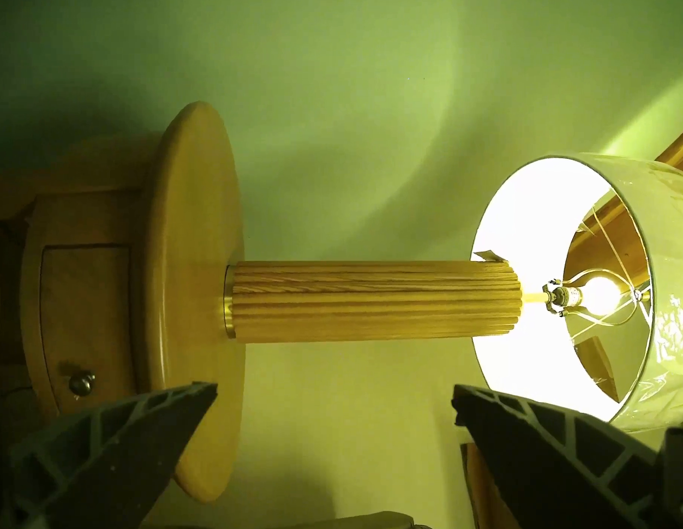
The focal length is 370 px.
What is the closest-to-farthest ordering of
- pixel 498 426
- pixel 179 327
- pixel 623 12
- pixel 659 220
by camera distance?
pixel 498 426 → pixel 179 327 → pixel 659 220 → pixel 623 12

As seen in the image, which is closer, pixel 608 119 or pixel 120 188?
pixel 120 188

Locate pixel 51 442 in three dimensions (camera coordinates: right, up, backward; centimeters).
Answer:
(-5.6, -3.4, -5.9)

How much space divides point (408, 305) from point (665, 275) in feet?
1.008

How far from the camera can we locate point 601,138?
2.410ft

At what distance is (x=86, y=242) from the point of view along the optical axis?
0.883ft

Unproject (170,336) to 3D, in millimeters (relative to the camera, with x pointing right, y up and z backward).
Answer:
(-128, -52, -260)

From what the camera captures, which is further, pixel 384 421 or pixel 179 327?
pixel 384 421

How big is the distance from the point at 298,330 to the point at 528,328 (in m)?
0.555

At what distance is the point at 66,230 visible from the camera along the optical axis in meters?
0.271

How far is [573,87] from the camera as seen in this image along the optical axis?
621mm

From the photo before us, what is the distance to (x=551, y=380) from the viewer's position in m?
0.702

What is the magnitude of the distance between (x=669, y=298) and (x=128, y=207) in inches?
21.69

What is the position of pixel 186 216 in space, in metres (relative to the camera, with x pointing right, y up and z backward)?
(-0.134, 0.043, -0.310)

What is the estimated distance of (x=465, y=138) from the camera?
732mm

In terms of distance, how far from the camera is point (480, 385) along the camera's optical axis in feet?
4.381

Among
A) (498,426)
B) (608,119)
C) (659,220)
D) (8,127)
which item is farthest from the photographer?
(608,119)

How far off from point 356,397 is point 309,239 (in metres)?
0.592

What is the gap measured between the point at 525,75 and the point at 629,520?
72.1 centimetres

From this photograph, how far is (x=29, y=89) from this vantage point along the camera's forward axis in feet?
1.749

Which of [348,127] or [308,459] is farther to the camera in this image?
[308,459]

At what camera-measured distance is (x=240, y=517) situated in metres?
1.005

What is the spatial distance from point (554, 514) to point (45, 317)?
0.338 m
